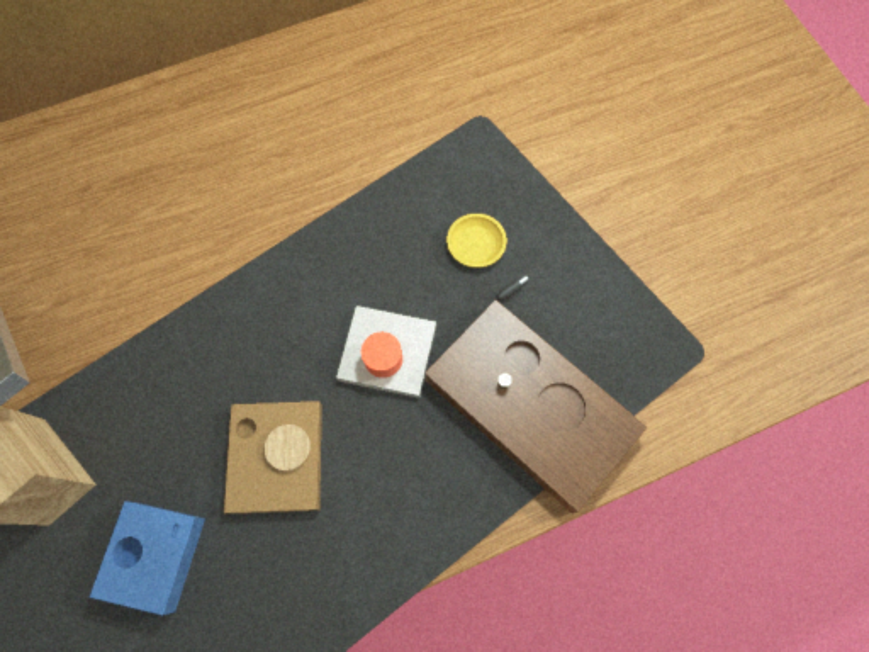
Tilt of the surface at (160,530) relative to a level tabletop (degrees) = 0 degrees
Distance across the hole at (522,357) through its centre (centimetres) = 3.4 cm
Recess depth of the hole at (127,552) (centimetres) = 1.9 cm
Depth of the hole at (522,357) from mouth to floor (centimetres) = 1.0 cm
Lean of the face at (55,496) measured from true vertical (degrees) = 0 degrees
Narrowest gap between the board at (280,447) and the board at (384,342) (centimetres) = 2.8 cm
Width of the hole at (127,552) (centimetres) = 2.6 cm
